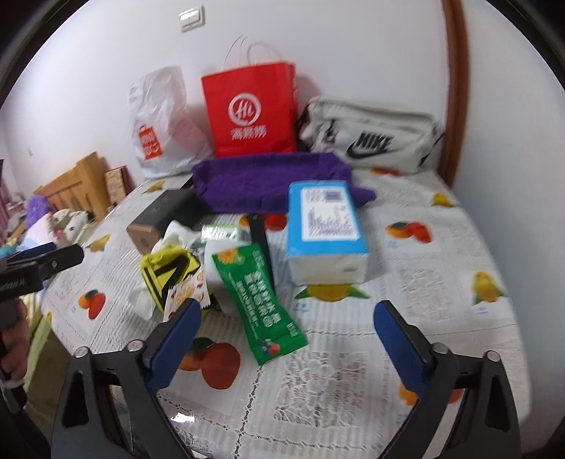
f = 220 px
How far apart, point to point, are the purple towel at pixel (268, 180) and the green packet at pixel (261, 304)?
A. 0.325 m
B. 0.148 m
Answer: A. 0.325 m
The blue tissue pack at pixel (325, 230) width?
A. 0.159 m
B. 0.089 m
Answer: B. 0.089 m
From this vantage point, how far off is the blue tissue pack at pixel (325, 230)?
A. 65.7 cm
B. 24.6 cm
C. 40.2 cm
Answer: B. 24.6 cm
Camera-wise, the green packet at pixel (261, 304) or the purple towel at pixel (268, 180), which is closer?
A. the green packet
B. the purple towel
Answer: A. the green packet
